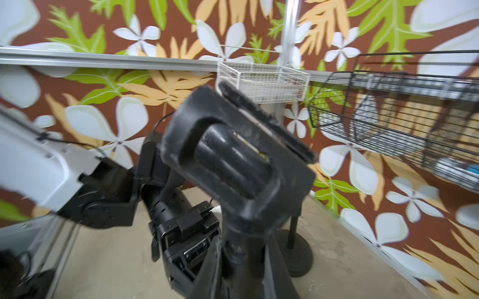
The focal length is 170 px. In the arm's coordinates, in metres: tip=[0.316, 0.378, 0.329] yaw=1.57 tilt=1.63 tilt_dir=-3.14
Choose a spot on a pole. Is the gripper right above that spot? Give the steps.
Pole: pixel (241, 259)
Spot straight below the gripper: (239, 245)
Gap right in the image ≈ 0.000 m
Gap up in the image ≈ -0.020 m
Image right, in the arm's axes = (cos(yaw), sin(yaw)) = (cos(1.57), sin(1.57)) = (0.001, 1.000)
Image up, in the arm's axes = (-sin(yaw), cos(yaw)) = (-1.000, 0.001)
Move = gap right × image right + gap up × image up = 0.000 × (0.001, 1.000) + (-0.020) × (-1.000, 0.001) = (0.020, 0.000) m
Goal = tip + move = (0.316, 0.378) + (0.020, 0.000) = (0.336, 0.378) m
Distance to move = √(0.020² + 0.000²) = 0.02000 m
Lined up (within 0.02 m)? 0.02000 ≥ 0.02, so no
